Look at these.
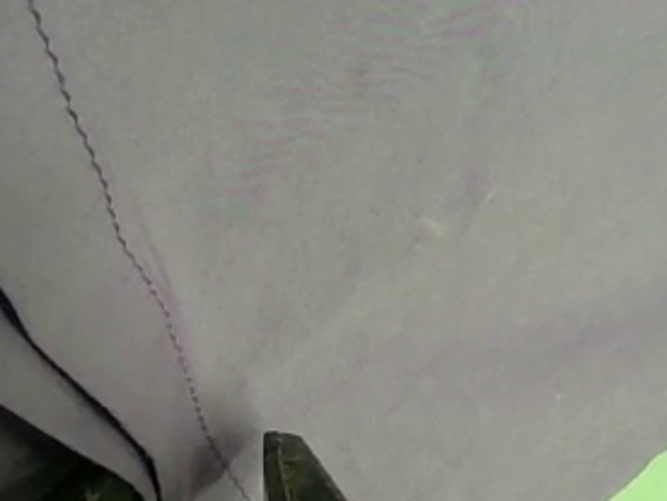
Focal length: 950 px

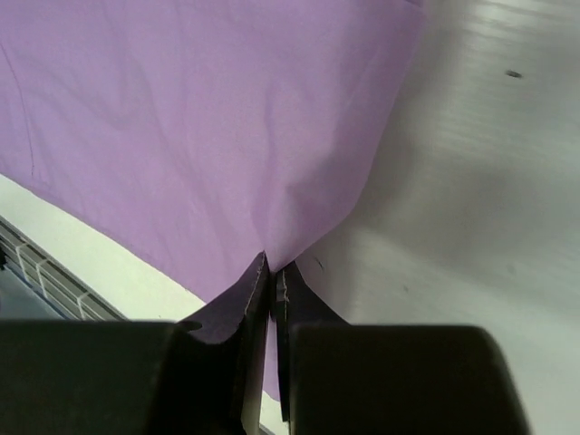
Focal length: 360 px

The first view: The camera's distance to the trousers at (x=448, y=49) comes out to 0.16 m.
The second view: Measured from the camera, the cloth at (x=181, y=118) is 0.21 m away.
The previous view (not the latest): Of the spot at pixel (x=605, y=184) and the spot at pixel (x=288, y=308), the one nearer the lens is the spot at pixel (x=288, y=308).
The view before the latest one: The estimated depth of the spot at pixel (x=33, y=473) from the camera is 0.14 m.
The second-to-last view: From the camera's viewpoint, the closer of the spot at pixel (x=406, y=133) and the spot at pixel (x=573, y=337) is the spot at pixel (x=406, y=133).
